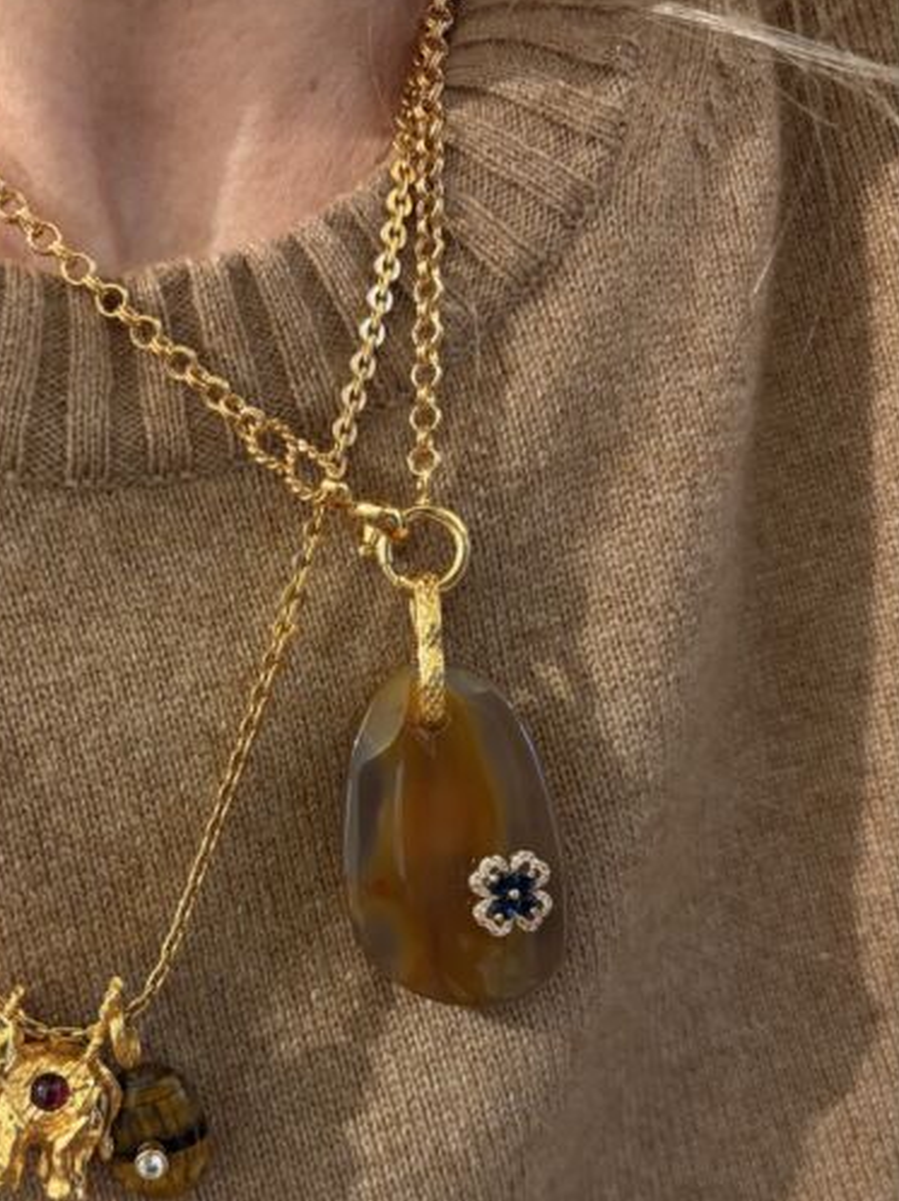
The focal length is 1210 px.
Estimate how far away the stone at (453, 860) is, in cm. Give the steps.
Edge pixels: (451, 671), (463, 1008)
Real size ~ 5.9 cm
Size in the image = sqrt((463 - 451)**2 + (1008 - 671)**2) = 337 px
Depth = focal length * real size / size in the image = 1210 * 5.9 / 337 = 21.2 cm
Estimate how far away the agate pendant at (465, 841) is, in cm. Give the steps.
Edge pixels: (450, 671), (468, 1009)
Real size ~ 5.9 cm
Size in the image = sqrt((468 - 450)**2 + (1009 - 671)**2) = 338 px
Depth = focal length * real size / size in the image = 1210 * 5.9 / 338 = 21.1 cm
